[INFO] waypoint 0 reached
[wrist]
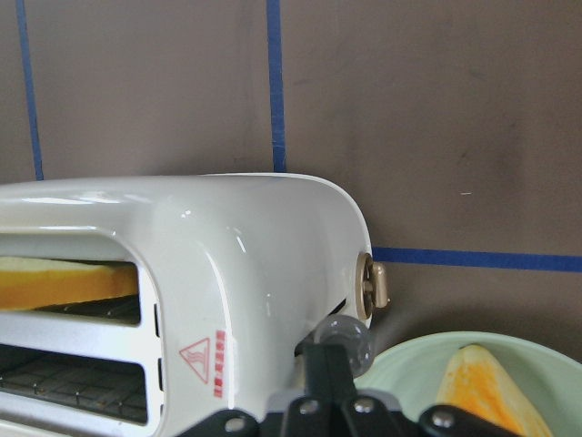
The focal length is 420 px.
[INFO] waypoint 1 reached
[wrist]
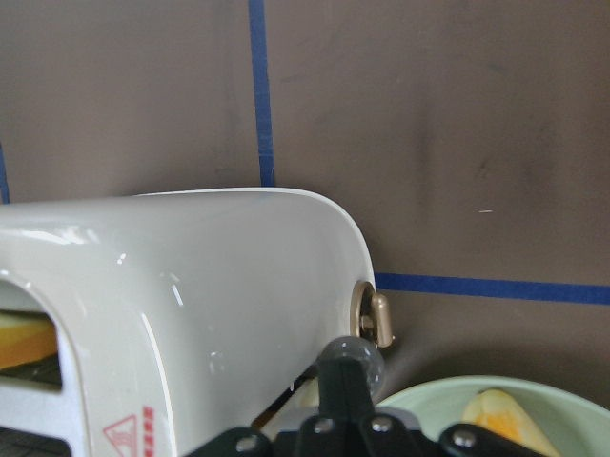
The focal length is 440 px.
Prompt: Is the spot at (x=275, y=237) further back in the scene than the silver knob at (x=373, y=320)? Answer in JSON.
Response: {"estimate": false}

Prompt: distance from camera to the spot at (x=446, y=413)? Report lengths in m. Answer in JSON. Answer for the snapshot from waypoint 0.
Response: {"estimate_m": 0.105}

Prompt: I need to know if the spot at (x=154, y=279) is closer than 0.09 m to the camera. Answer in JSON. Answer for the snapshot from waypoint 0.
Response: {"estimate": false}

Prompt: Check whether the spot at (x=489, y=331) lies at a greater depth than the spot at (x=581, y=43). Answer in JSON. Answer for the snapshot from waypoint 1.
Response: {"estimate": true}

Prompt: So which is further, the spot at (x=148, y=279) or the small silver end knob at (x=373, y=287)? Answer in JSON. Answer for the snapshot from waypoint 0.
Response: {"estimate": "small silver end knob at (x=373, y=287)"}

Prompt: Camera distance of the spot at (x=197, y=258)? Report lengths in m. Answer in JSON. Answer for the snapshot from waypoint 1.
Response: {"estimate_m": 0.133}

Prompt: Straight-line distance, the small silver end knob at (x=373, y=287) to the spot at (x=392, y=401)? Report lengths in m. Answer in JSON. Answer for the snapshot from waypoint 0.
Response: {"estimate_m": 0.125}

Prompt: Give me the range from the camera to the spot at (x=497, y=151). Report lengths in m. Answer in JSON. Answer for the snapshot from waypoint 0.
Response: {"estimate_m": 0.255}

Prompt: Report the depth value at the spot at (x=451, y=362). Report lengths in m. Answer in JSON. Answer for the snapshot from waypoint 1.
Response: {"estimate_m": 0.253}

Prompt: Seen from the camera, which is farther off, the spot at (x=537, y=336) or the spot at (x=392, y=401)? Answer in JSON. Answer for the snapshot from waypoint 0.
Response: {"estimate": "spot at (x=537, y=336)"}

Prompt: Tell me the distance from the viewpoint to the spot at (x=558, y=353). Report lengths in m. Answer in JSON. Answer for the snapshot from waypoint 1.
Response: {"estimate_m": 0.232}

